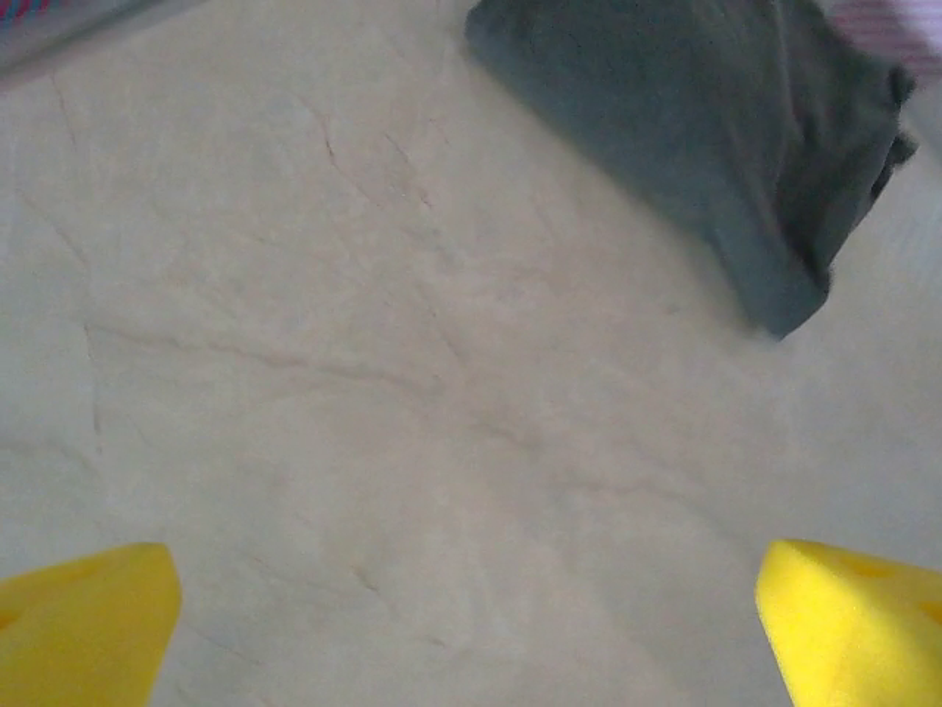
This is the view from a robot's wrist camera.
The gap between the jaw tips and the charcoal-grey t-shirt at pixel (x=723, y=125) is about 0.266 meters.
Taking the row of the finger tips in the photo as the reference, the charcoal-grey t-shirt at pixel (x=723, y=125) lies above it.
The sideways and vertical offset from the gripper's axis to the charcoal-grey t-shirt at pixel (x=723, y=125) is 0.126 meters to the right and 0.051 meters up.
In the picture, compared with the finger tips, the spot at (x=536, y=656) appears lower.
